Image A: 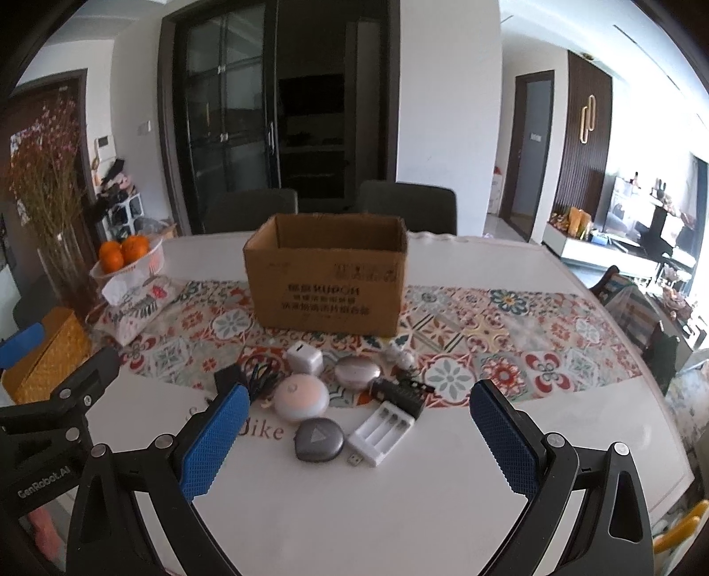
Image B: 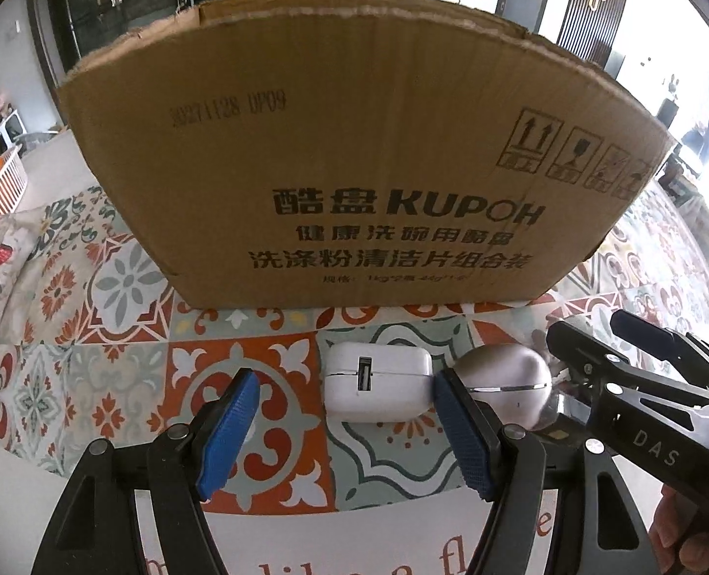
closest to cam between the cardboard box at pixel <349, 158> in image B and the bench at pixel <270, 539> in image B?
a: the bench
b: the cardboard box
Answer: b
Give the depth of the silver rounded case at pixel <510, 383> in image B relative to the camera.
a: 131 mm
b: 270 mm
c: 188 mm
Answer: a
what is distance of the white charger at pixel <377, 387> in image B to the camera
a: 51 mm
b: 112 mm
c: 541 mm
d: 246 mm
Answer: b
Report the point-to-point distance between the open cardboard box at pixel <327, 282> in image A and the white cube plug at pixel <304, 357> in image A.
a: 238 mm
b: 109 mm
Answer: b
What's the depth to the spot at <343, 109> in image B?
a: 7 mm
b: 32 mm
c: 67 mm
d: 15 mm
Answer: c
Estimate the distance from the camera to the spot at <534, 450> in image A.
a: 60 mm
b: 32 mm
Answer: a
